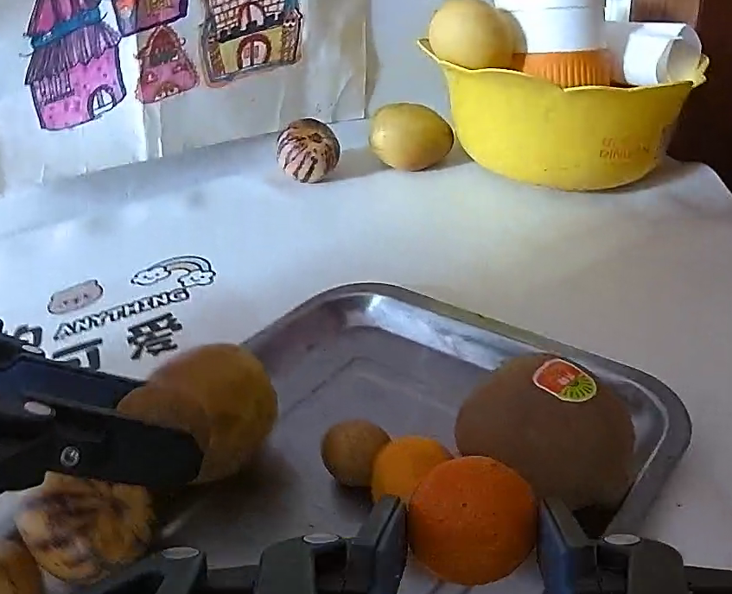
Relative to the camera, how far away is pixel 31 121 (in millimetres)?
438

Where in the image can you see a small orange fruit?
[409,464]

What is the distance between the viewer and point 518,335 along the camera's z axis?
0.975 ft

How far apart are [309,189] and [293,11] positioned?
0.14m

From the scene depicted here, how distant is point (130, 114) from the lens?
1.523 feet

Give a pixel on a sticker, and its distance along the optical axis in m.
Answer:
[563, 381], 0.210 m

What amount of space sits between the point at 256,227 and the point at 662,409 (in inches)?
11.86

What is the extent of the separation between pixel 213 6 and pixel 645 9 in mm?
355

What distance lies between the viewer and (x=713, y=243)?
39.0 cm

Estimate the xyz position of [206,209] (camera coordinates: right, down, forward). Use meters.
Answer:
(-0.121, -0.067, 0.478)

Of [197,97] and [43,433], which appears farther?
[197,97]

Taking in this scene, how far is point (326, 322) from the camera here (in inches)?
13.31

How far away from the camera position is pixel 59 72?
43.2 cm

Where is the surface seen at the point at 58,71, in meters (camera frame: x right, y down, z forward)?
(-0.238, -0.172, 0.430)

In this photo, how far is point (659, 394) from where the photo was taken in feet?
0.81

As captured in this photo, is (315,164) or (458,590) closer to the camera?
(458,590)

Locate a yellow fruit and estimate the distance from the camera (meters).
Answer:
[411, 135], 0.486 meters

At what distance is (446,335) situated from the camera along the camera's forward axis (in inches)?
12.44

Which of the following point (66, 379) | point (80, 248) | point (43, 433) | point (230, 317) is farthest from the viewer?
point (80, 248)

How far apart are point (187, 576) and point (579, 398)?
0.509ft
